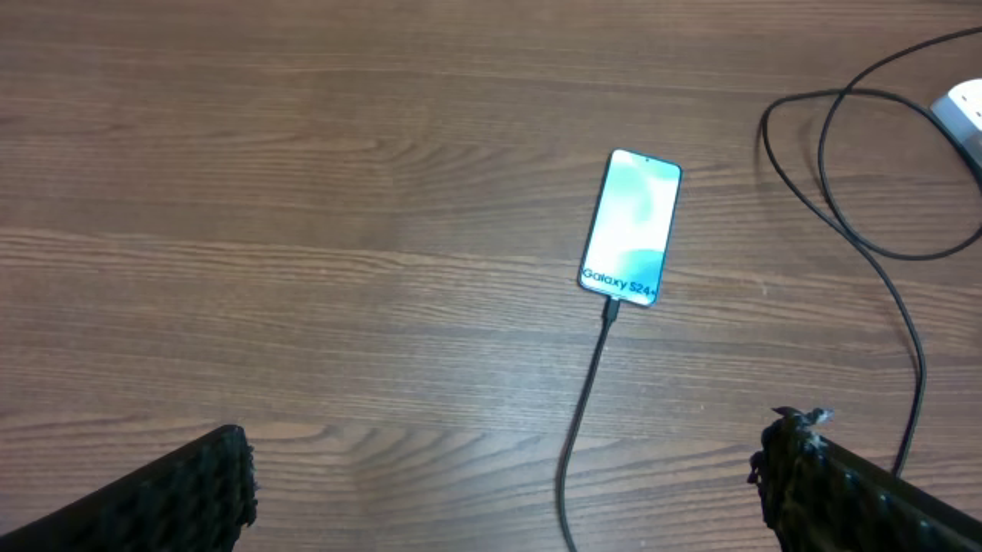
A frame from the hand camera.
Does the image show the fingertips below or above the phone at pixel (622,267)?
below

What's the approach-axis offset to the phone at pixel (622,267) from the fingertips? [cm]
about 36.1 cm

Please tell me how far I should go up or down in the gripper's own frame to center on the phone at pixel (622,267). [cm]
down: 13.0 cm

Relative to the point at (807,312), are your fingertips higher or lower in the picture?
lower

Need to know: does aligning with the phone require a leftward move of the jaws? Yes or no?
no

